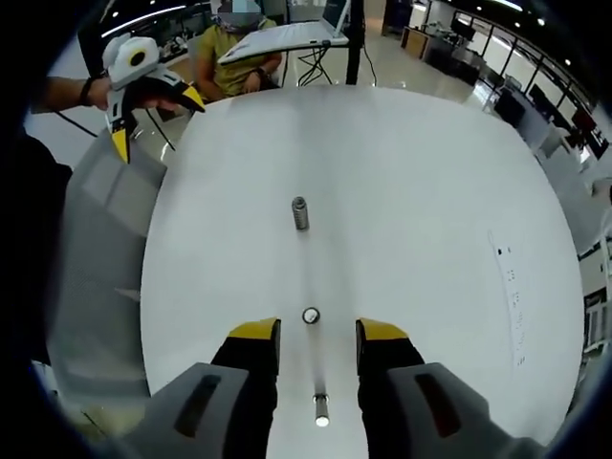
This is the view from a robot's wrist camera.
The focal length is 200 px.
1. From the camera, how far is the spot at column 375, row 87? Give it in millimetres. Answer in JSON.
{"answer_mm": 426}
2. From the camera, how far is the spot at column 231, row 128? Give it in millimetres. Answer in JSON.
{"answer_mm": 345}
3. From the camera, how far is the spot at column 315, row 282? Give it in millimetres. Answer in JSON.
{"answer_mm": 226}
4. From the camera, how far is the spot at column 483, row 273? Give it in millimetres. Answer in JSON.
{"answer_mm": 224}
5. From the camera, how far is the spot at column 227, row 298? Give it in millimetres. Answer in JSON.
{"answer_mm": 216}
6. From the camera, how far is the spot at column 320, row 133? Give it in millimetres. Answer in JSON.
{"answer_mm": 330}
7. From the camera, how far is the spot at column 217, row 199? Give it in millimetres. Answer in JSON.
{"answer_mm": 273}
